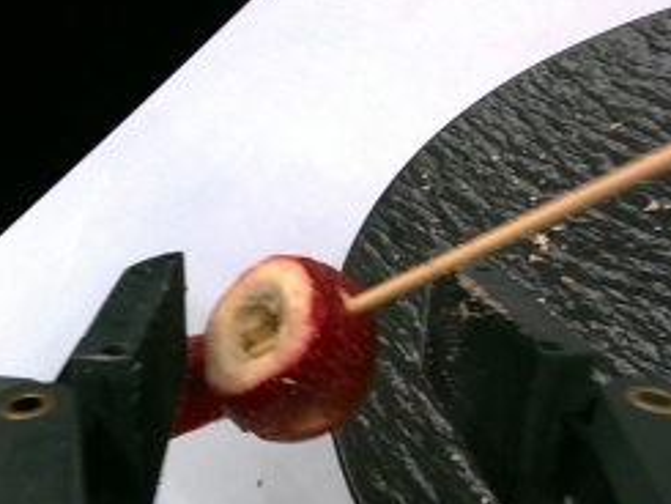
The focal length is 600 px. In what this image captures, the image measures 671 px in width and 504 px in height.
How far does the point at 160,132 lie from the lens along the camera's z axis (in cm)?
40.9

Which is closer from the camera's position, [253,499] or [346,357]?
[346,357]

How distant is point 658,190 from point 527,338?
128mm

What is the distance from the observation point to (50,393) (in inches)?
2.56

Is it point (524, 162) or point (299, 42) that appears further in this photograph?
point (299, 42)

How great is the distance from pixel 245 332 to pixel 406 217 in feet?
0.406

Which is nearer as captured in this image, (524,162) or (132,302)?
(132,302)

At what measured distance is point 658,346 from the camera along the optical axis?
0.154 meters

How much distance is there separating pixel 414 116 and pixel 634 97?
0.326ft

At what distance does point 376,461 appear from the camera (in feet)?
0.506

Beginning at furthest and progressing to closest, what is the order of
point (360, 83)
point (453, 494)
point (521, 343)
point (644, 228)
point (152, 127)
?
point (152, 127) > point (360, 83) > point (644, 228) > point (453, 494) > point (521, 343)

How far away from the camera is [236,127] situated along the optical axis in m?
0.358

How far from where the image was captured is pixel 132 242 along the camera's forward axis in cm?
33.0

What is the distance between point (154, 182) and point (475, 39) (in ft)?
0.658

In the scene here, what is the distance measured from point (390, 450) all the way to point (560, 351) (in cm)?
9.3

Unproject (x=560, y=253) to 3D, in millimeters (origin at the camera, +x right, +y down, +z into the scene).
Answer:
(65, 0, 182)

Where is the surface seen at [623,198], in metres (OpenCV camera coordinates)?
(0.083, -0.015, 0.184)

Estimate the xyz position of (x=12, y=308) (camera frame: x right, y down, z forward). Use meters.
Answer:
(-0.198, 0.034, 0.343)

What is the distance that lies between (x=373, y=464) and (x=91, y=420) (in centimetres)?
10.1

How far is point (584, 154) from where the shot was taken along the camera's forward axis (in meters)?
0.197

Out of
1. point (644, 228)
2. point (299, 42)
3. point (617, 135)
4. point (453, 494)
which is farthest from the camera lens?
point (299, 42)

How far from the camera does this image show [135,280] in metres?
0.089

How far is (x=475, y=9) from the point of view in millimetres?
313
